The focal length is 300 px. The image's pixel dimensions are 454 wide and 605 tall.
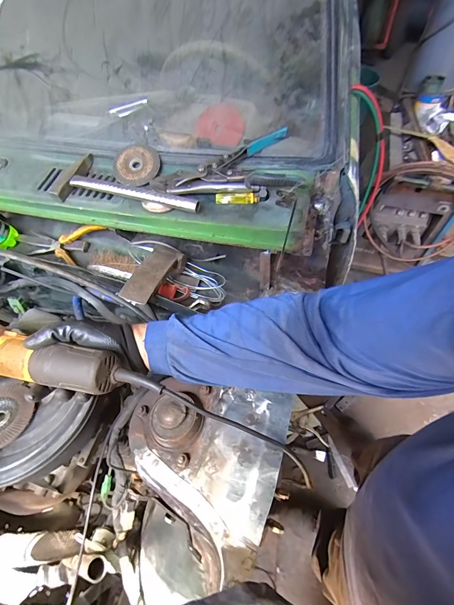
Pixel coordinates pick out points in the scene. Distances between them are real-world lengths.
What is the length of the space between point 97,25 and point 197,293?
0.575 meters

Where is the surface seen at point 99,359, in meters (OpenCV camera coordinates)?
(-0.153, 0.068, 0.359)

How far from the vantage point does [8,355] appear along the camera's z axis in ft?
1.298

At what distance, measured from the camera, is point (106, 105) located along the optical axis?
63.1 centimetres

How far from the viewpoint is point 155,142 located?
59.9 cm

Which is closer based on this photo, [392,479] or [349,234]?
[392,479]

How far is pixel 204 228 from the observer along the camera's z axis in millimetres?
539

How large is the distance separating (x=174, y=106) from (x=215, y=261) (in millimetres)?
321

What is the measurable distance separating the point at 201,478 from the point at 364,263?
1.644 m

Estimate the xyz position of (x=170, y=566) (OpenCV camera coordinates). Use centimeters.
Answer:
(-9.1, 42.3, 47.8)

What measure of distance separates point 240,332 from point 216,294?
9.71 inches

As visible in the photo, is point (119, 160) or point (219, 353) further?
point (119, 160)

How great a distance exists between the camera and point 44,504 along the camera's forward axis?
0.581m

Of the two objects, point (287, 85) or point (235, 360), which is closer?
point (235, 360)

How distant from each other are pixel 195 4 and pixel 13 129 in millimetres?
448

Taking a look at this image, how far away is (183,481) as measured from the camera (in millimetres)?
376

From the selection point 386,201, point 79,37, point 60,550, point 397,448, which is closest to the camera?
point 397,448

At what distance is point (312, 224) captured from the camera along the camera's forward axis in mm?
577

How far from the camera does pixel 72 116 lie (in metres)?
0.632

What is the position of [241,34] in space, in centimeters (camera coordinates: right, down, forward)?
(2.8, -52.6, 58.6)

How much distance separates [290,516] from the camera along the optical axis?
44.09 inches

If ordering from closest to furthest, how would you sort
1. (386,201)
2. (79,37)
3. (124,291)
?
(124,291) → (79,37) → (386,201)

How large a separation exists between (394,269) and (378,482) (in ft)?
5.131
